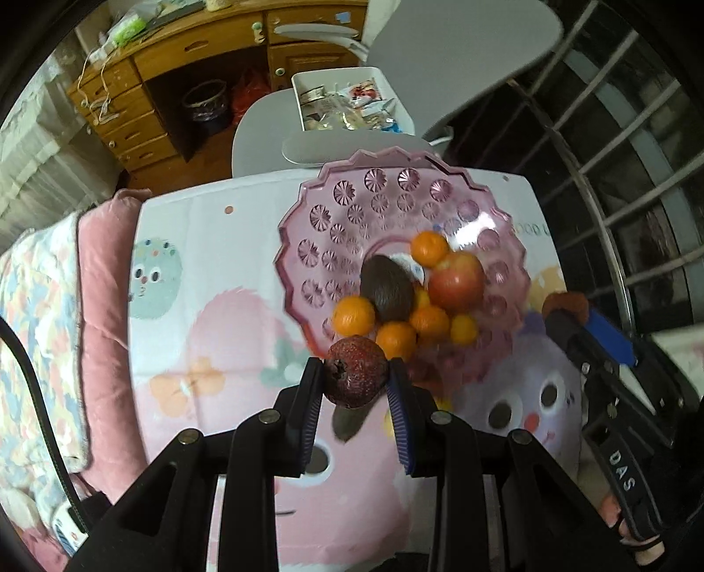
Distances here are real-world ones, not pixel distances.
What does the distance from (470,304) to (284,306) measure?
18.0 cm

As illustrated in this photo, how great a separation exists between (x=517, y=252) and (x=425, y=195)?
5.23 inches

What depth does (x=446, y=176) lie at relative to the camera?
29.5cm

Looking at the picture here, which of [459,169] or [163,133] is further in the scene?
[163,133]

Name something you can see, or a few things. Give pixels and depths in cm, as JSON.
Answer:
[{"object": "dark red wrinkled fruit", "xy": [357, 372], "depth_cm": 10.9}]

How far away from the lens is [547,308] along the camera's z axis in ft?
0.400

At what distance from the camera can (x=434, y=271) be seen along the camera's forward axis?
275 mm

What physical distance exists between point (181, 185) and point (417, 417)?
1.359 metres

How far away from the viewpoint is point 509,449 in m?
0.061

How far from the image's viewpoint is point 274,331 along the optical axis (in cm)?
29.4

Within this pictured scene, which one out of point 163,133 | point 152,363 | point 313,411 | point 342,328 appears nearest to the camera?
point 313,411

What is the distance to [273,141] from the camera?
1.893 ft

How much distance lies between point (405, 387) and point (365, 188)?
0.260 m

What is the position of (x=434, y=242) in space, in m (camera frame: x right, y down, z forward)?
(0.095, -0.064, 0.292)

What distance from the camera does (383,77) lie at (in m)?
0.540

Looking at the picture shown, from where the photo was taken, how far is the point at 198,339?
282mm

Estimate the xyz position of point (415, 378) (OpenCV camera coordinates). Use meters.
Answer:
(0.061, 0.074, 0.243)

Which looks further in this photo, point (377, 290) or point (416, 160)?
point (416, 160)
